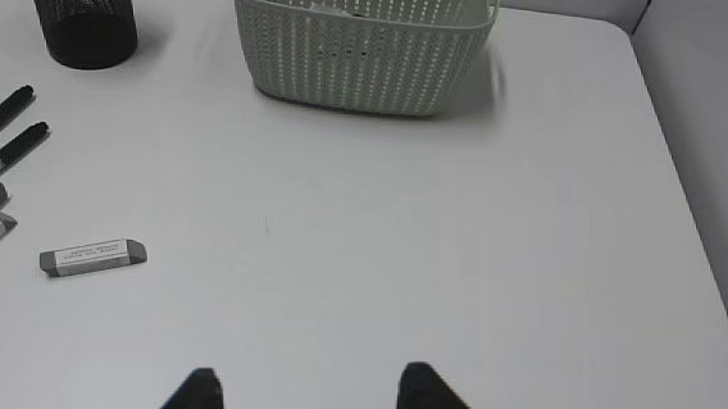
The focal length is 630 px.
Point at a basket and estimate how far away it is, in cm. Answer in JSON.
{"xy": [373, 57], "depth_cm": 45.5}
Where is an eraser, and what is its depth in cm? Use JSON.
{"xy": [119, 253], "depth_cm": 38.7}
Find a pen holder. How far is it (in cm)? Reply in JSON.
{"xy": [91, 35], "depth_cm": 49.7}
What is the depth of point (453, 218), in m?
0.441
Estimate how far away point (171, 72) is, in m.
0.520
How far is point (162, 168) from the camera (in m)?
0.449
